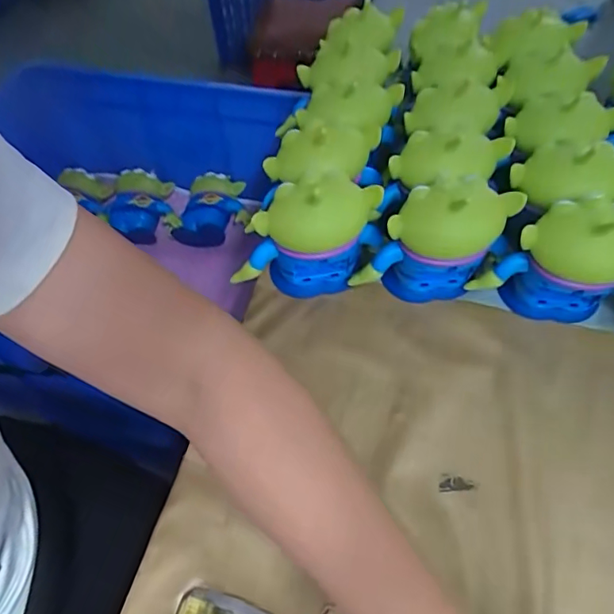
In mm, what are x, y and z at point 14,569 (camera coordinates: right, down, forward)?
(-213, 191, 372)

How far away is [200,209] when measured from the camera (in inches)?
37.93

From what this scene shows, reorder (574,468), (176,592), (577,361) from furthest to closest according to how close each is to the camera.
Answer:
1. (577,361)
2. (574,468)
3. (176,592)

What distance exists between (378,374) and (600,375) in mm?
202

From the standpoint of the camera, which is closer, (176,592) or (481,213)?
(176,592)

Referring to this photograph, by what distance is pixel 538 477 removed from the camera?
411 millimetres

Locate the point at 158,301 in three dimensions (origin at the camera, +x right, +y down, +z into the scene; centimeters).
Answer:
(-7.8, -0.3, 26.9)

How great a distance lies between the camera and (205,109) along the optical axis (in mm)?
1070

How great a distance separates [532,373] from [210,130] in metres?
0.842

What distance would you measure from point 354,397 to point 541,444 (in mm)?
160

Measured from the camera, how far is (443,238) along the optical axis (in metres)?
0.448

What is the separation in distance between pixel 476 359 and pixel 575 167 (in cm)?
19.9

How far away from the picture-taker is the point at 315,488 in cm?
24.8

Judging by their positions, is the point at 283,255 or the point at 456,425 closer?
the point at 456,425

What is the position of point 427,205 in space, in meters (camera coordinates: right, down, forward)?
(0.102, -0.087, 0.436)

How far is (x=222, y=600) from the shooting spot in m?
0.359

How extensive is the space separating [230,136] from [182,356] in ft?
2.834

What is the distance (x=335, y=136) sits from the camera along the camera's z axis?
59.2cm

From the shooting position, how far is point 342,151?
60.2 centimetres

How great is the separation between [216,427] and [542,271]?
1.074ft

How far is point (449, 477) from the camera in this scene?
40.7cm

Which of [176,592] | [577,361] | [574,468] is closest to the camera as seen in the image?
[176,592]
